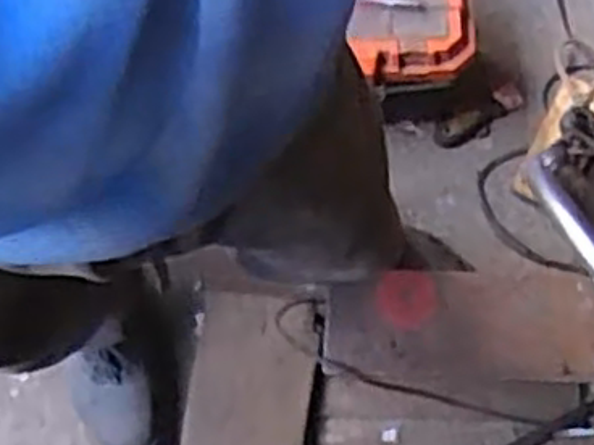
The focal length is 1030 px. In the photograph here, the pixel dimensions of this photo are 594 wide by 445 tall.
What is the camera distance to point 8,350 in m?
0.877

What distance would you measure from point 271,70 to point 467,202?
106.1cm

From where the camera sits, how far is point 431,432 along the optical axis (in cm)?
135.5

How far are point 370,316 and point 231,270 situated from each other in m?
0.346

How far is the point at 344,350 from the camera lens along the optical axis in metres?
1.159

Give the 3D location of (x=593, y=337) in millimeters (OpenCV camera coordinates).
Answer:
(330, 128, 1114)

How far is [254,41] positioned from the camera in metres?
0.402

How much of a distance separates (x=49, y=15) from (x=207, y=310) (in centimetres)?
106.9

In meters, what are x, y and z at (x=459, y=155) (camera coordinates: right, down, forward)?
(0.239, -0.098, 1.501)

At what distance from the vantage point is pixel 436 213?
4.773 feet

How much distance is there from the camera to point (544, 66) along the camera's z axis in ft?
5.042

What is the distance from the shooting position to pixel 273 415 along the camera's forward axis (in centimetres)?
134.5

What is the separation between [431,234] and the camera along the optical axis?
1.433 meters

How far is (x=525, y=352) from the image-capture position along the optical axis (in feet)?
3.666

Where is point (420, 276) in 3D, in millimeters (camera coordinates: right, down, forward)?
(139, 61, 1140)
